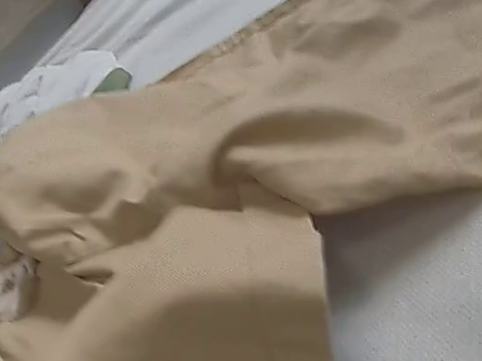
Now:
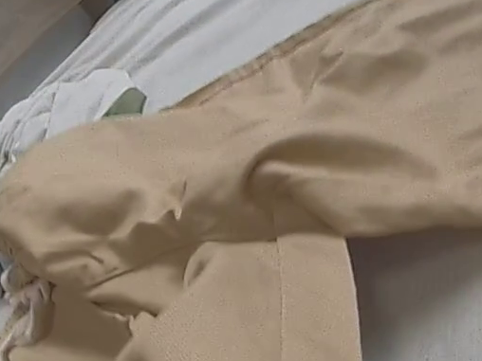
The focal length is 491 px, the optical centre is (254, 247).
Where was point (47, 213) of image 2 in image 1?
[31, 192]
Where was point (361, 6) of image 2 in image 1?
out of view
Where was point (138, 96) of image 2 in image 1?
[123, 76]
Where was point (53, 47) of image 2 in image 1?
[44, 34]
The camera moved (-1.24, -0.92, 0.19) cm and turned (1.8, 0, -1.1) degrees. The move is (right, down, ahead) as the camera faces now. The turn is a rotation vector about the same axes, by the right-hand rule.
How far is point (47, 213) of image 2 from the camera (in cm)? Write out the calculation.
Match in image 1: (31, 192)
Lens distortion: too large to triangulate
Depth: about 27.0 cm
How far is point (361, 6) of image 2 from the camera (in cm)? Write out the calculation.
Match in image 1: out of view, so can't triangulate
Depth: about 34.8 cm
